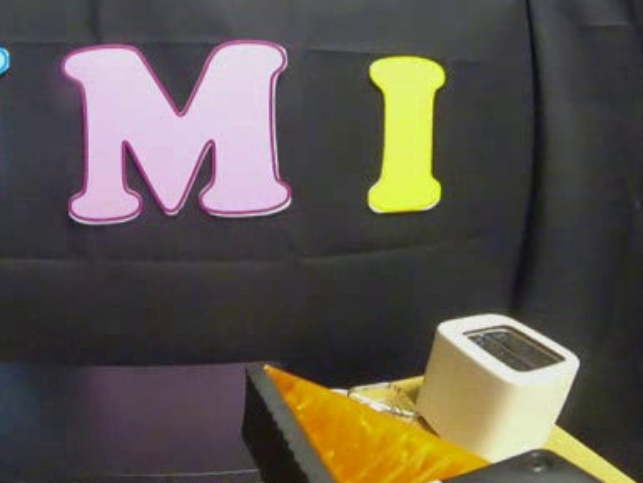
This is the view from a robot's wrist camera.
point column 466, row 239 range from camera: 108 centimetres
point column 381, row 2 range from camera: 93 centimetres
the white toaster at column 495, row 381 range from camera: 62 centimetres
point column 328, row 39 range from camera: 89 centimetres
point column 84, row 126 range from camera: 75 centimetres
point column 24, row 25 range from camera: 68 centimetres
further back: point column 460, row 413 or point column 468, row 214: point column 468, row 214
